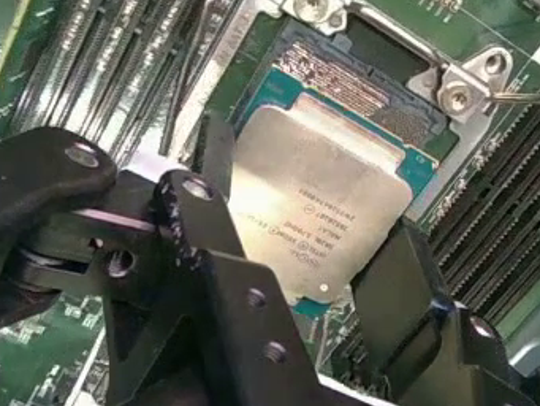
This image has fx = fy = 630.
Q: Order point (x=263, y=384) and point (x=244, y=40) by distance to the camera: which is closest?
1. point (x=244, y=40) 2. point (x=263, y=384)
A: 2
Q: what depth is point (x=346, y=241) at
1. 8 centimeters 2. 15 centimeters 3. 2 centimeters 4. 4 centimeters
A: 2
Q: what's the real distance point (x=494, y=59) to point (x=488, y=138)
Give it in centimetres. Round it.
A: 2 centimeters
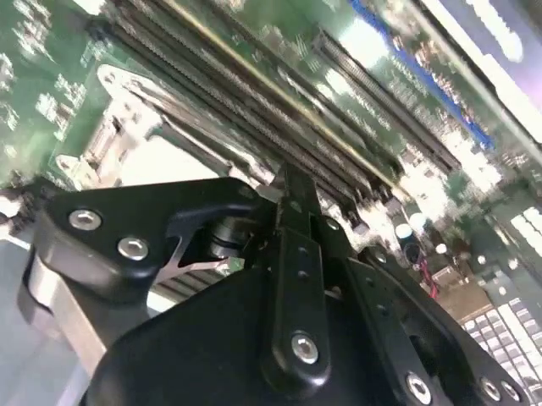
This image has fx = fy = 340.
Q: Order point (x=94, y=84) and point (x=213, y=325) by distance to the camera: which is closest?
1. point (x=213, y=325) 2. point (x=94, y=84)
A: 1
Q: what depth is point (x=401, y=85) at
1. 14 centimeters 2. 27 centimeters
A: 1
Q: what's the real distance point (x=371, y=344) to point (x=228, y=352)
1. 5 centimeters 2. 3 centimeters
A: 2
